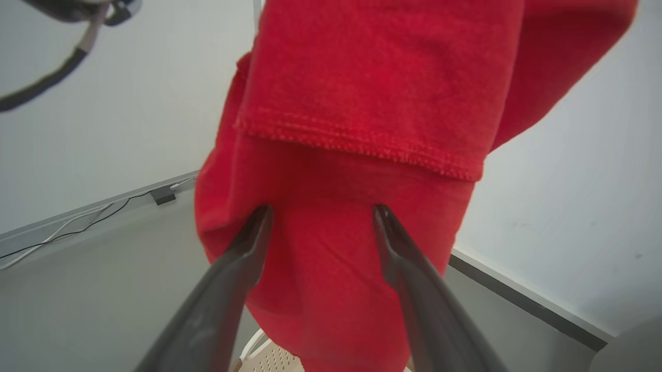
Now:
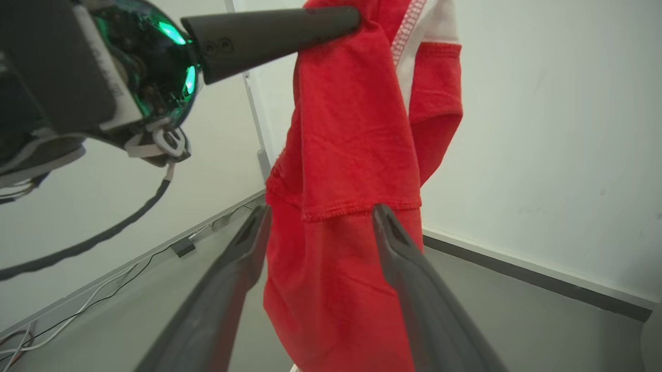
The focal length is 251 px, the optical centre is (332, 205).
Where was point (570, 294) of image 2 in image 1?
[533, 311]
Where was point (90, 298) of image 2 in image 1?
[57, 230]
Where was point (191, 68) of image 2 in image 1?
moved
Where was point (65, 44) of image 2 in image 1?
moved
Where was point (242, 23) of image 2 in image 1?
moved
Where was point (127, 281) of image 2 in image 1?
[99, 220]
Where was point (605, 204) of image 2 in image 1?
[589, 234]
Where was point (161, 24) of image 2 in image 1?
moved
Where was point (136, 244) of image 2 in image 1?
[114, 183]
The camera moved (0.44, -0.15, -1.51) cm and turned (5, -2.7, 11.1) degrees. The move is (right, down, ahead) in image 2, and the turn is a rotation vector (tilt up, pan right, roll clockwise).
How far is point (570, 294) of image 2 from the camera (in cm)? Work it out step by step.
Match in image 1: (533, 311)
Lens distortion: too large to triangulate
Depth ≈ 54.7 cm
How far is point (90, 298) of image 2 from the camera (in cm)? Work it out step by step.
Match in image 1: (57, 230)
Lens distortion: too large to triangulate
Depth ≈ 63.1 cm
